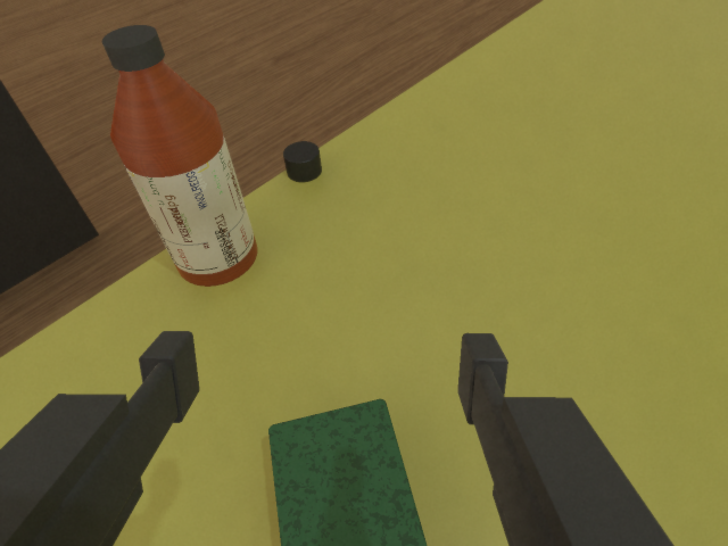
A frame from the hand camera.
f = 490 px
what is distance of the sponge at <342, 480> to the camera
[centimeters]
=> About 25.8 centimeters
If I'm looking through this camera, how far away is the bottle at <179, 162>? [centimeters]
=> About 30.6 centimeters
What's the depth of the cylinder at <303, 162> in this frame? [centimeters]
=> About 45.5 centimeters
Range to point <331, 23>? [centimeters]
=> About 243.0 centimeters
How far away from the viewer does point <485, 289> sit? [centimeters]
=> About 37.6 centimeters
How much further from the lens than point <539, 75> is point <48, 130>? [centimeters]
=> About 133.5 centimeters
